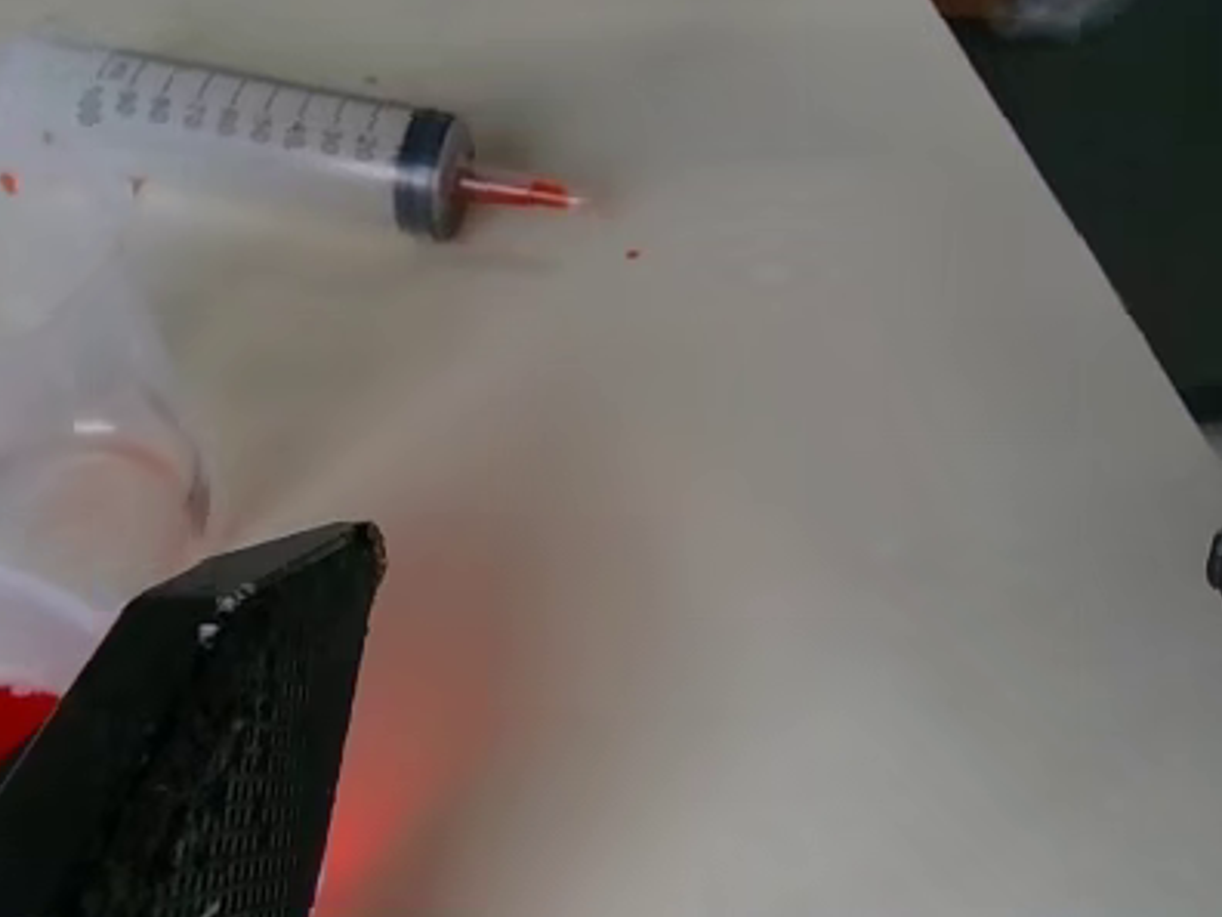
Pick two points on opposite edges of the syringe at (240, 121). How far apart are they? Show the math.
Actual span ~ 16.1 cm
Opposite edges: (4, 56), (561, 209)
Apparent span = sqrt((561 - 4)**2 + (209 - 56)**2) = 578 px
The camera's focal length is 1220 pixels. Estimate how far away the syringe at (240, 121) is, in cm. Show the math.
Distance = focal length * actual span / apparent span = 1220 * 16.1 / 578 = 34.0 cm
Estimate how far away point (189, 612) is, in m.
0.073
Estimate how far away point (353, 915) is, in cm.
22.4
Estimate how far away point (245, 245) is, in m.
0.334
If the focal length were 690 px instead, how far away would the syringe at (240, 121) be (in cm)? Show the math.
Distance = focal length * actual span / apparent span = 690 * 16.1 / 578 = 19.2 cm
